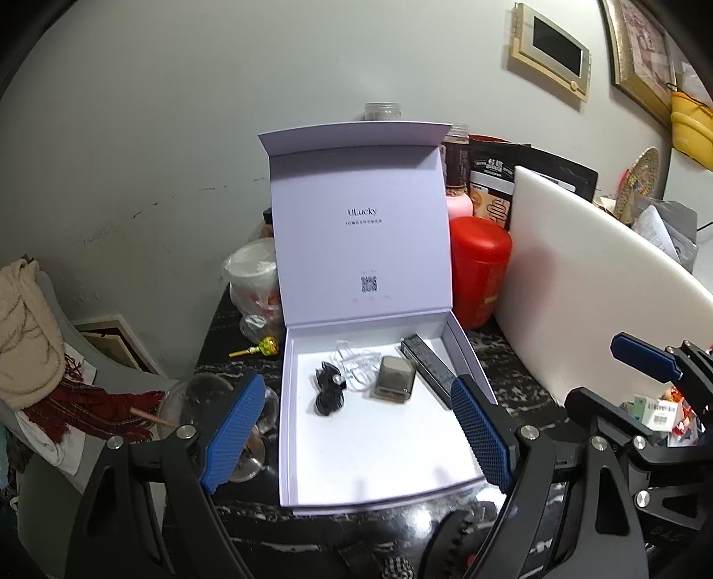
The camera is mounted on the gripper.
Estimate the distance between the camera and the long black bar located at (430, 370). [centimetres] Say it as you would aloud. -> thirty-three centimetres
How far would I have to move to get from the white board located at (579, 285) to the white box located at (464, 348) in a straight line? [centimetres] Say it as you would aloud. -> seventeen centimetres
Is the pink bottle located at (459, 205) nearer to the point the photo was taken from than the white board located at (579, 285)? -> nope
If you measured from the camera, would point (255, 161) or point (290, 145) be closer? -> point (290, 145)
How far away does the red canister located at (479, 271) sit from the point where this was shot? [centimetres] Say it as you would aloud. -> thirty-three centimetres
